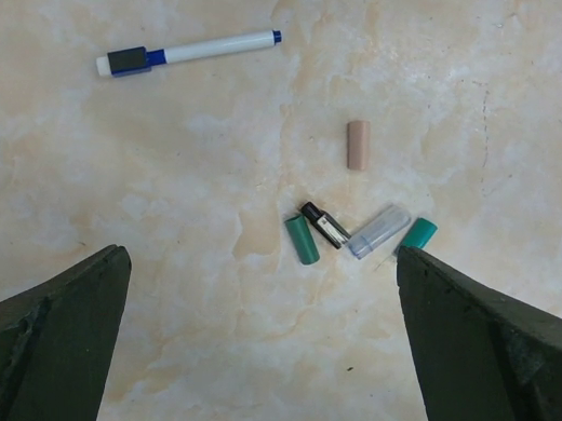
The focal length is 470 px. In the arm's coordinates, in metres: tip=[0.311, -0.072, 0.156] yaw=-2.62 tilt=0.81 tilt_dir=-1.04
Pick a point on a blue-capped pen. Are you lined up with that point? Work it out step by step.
Blue-capped pen: pixel (185, 51)
Spot straight below the gripper: (263, 218)
Gap right in the picture ≈ -0.048 m
Gap up in the picture ≈ 0.101 m
Picture right, in the arm's axes = (cos(yaw), sin(yaw)) = (cos(-2.62), sin(-2.62)) = (-0.867, -0.498)
Picture up, in the arm's axes = (-sin(yaw), cos(yaw)) = (0.498, -0.867)
Move = gap right × picture right + gap up × picture up = -0.048 × (-0.867, -0.498) + 0.101 × (0.498, -0.867) = (0.092, -0.064) m
New position = tip + move = (0.311, -0.072) + (0.092, -0.064) = (0.403, -0.136) m
Distance to move = √(0.092² + (-0.064)²) = 0.112 m
Lined up (within 0.02 m)? 0.112 ≥ 0.02, so no
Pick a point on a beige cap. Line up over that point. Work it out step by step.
Beige cap: pixel (358, 145)
Spot straight below the gripper: (263, 218)
Gap right in the picture ≈ 0.058 m
Gap up in the picture ≈ 0.046 m
Picture right, in the arm's axes = (cos(yaw), sin(yaw)) = (cos(-2.62), sin(-2.62)) = (-0.867, -0.498)
Picture up, in the arm's axes = (-sin(yaw), cos(yaw)) = (0.498, -0.867)
Move = gap right × picture right + gap up × picture up = 0.058 × (-0.867, -0.498) + 0.046 × (0.498, -0.867) = (-0.027, -0.069) m
New position = tip + move = (0.311, -0.072) + (-0.027, -0.069) = (0.284, -0.141) m
Distance to move = √((-0.027)² + (-0.069)²) = 0.074 m
Lined up already (within 0.02 m)? 0.074 ≥ 0.02, so no
